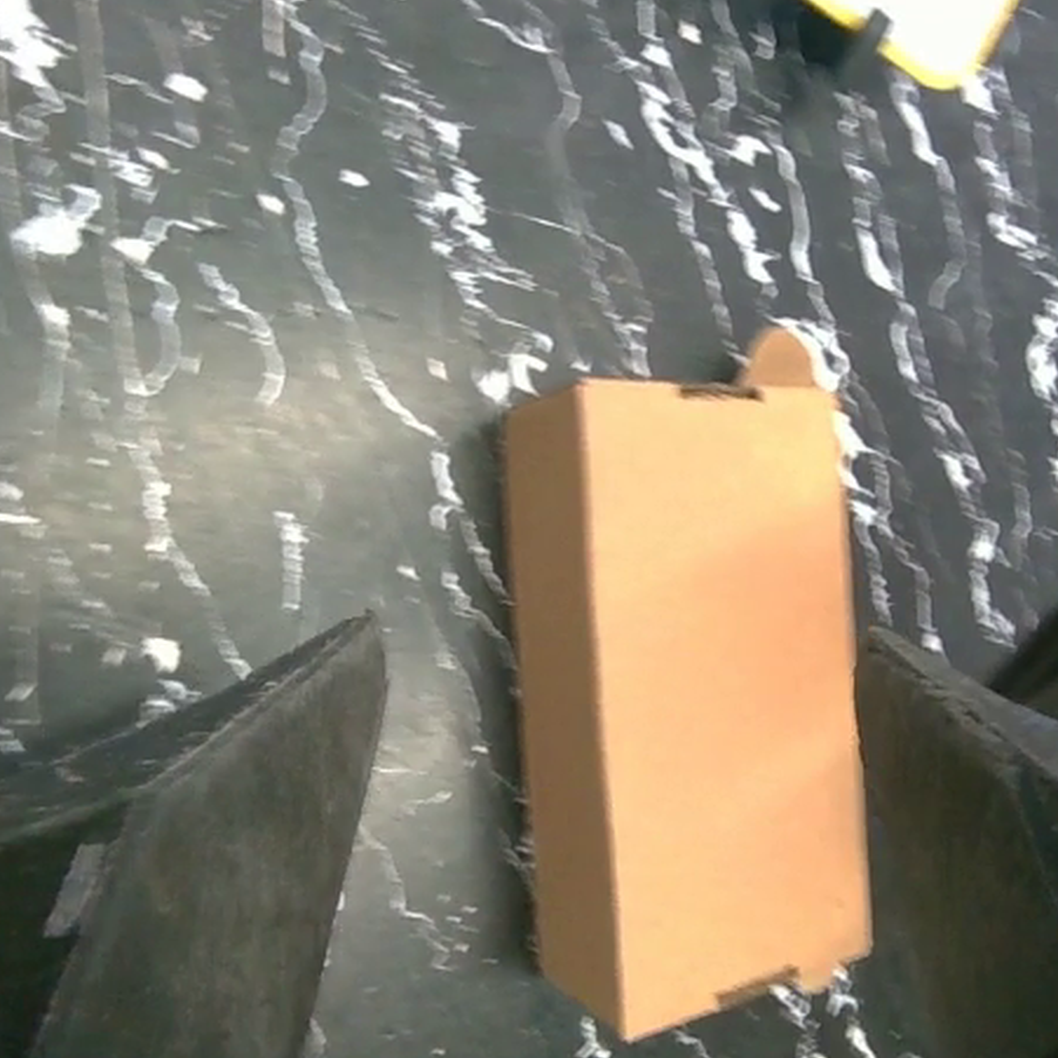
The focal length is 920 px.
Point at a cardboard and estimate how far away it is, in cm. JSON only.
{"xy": [676, 512], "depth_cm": 26.4}
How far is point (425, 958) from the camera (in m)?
0.271
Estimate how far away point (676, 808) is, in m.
0.259
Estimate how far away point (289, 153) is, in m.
0.263
